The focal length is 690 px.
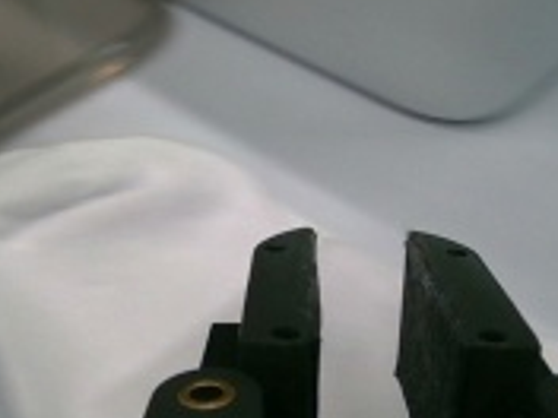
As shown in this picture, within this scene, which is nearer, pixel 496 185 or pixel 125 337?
pixel 125 337

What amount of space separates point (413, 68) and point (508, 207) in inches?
1.98

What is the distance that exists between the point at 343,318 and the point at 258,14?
0.377 feet

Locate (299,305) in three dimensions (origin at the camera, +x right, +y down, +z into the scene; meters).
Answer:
(0.003, 0.012, 0.081)

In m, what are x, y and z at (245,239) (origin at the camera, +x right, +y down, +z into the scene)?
(-0.009, 0.009, 0.198)

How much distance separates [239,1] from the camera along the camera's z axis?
242 mm

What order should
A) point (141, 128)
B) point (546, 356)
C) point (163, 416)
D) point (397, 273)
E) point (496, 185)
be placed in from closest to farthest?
point (163, 416) < point (546, 356) < point (397, 273) < point (496, 185) < point (141, 128)

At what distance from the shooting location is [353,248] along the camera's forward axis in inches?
7.55

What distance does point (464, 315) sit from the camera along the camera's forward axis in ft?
0.250

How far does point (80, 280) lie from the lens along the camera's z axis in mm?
193

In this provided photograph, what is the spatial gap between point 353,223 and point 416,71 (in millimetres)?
51

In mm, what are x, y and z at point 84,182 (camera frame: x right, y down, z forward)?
(-61, -8, 222)

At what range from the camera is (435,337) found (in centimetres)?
8.0

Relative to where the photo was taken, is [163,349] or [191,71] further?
[191,71]

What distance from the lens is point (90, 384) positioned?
169mm

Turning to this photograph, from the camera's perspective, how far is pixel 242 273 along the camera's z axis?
0.620 feet

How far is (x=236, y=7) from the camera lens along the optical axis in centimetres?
24.4

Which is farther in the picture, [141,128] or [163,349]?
[141,128]

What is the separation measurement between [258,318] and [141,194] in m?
0.144

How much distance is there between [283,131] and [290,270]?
0.144 meters

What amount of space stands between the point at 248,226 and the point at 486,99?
0.087 m

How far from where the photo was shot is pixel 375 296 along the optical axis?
7.05 inches

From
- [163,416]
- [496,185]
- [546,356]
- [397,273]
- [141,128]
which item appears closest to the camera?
[163,416]
